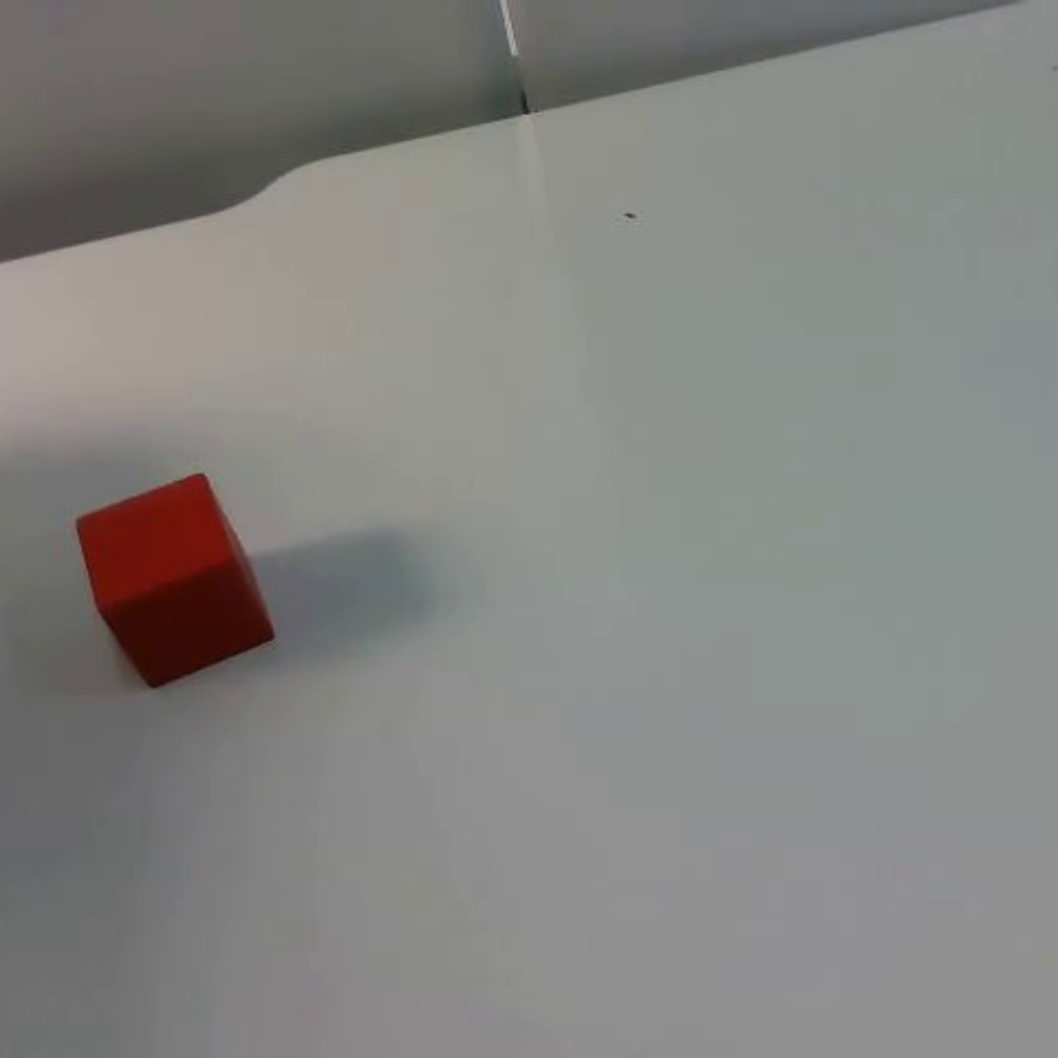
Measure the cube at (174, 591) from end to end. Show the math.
Physical size ≈ 6.8 cm
Edge pixels: (136, 496), (204, 666)
Size in pixels = sqrt((204 - 136)^2 + (666 - 496)^2) = 183 px
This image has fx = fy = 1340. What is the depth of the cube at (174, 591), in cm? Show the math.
Distance = focal length * physical size / size in pixels = 1340 * 6.8 / 183 = 49.8 cm
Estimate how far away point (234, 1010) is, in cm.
42.3
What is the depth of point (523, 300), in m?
0.647
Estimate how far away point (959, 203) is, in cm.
66.9
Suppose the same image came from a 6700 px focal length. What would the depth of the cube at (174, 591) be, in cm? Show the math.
Distance = focal length * physical size / size in pixels = 6700 * 6.8 / 183 = 249.0 cm
